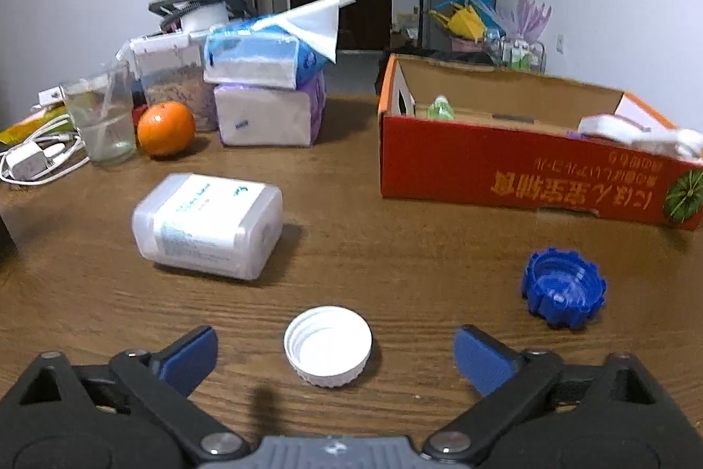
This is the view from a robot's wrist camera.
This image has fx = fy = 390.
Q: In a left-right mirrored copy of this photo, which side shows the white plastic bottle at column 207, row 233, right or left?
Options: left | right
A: right
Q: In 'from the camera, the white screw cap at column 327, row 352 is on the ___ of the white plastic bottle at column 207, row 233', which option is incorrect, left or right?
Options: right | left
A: left
